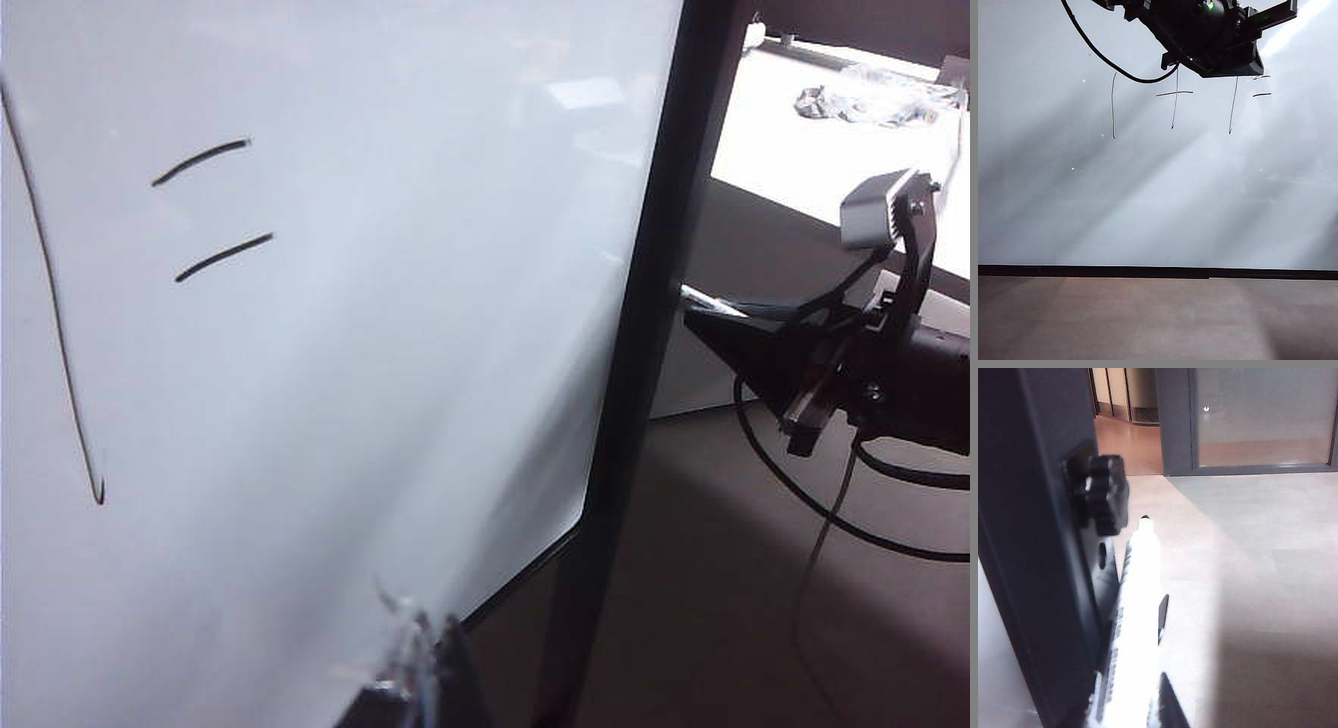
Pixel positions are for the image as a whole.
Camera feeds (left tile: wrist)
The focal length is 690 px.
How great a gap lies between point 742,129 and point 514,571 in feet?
2.564

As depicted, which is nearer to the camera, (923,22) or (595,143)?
(595,143)

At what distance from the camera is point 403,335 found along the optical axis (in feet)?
0.875

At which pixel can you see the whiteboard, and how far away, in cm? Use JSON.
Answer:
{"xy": [380, 303], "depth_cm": 25.0}

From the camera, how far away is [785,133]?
3.196ft

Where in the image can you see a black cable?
(787,484)

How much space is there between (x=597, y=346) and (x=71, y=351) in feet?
0.910

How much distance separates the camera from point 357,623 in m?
0.338

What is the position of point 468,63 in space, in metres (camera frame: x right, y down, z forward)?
(-0.010, -0.100, 0.229)

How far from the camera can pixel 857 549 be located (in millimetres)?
1311

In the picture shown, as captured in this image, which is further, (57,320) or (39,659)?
(39,659)

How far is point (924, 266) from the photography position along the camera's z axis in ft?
1.074

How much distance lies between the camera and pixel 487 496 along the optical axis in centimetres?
38.1

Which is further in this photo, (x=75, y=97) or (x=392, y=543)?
(x=392, y=543)

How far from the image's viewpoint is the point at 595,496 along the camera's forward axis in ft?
1.626

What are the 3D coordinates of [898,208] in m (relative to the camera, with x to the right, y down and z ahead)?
(0.185, -0.072, 0.319)

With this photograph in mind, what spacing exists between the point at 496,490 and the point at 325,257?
203 mm

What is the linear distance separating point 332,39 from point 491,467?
23.5cm

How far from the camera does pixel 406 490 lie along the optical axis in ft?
1.045
